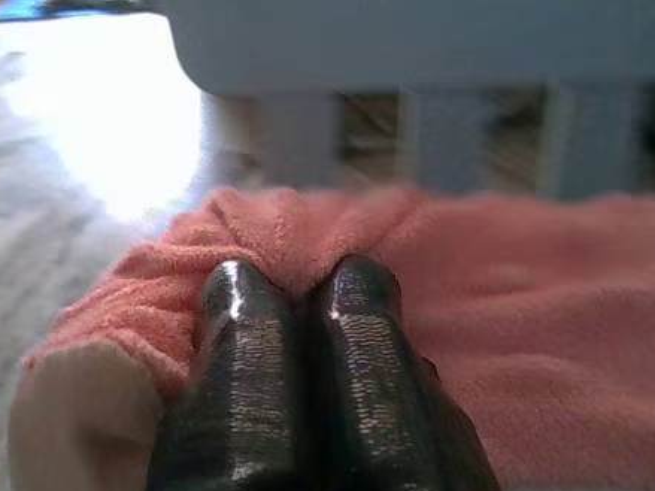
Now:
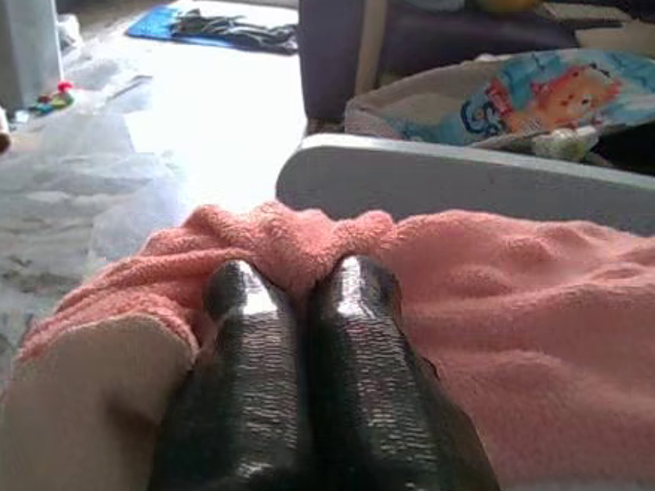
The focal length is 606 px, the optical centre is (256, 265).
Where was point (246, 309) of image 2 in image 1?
moved
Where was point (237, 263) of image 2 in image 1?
moved
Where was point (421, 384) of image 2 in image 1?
on the gripper
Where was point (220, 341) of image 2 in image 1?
on the gripper
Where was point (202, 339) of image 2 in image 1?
on the gripper
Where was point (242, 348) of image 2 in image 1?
on the gripper
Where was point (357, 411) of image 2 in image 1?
on the gripper
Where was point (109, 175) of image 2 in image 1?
out of view
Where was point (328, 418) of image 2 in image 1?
on the gripper
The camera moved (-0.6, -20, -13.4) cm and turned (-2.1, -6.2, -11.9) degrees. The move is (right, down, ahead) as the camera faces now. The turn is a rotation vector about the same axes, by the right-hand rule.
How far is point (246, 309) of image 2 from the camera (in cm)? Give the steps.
Same point in image 1: it moved, so can't triangulate
Depth by eye ≈ 7.8 cm
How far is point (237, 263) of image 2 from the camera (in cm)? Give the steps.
Same point in image 1: it moved, so can't triangulate
Depth by eye ≈ 9.6 cm
